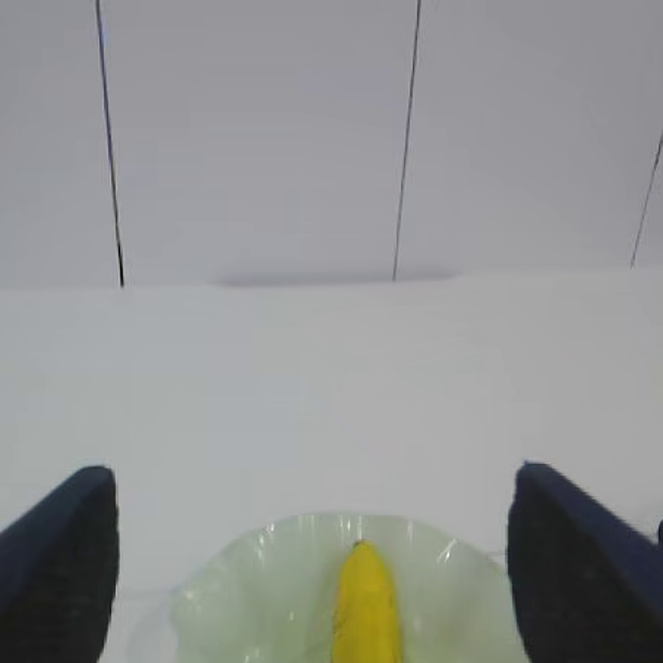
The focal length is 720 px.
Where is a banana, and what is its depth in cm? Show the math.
Pixel: (365, 650)
Endpoints: (334, 622), (397, 622)
Size in pixels = 397 - 334 = 63 px
Actual size ≈ 3.7 cm
Depth = focal length × actual size / size in pixels = 720 × 3.7 / 63 = 42.3 cm
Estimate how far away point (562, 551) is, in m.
0.097
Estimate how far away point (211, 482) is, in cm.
58.3
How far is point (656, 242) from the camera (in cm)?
107.1
